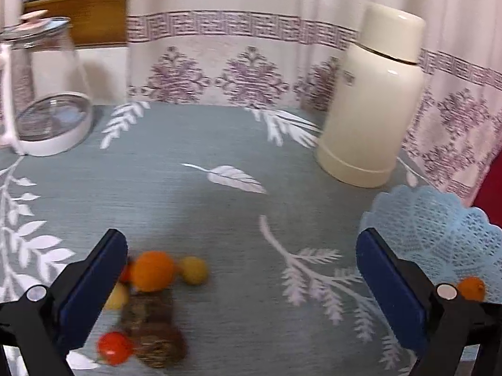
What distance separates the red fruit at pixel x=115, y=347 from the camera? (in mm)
Its depth is about 160 mm.

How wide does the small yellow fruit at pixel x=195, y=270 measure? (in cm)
Maybe 3 cm.

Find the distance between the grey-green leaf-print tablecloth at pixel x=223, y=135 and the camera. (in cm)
About 45 cm.

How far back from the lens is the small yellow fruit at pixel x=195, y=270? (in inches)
Roughly 9 in.

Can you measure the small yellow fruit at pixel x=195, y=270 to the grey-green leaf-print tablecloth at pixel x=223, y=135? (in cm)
It comes to 25 cm.

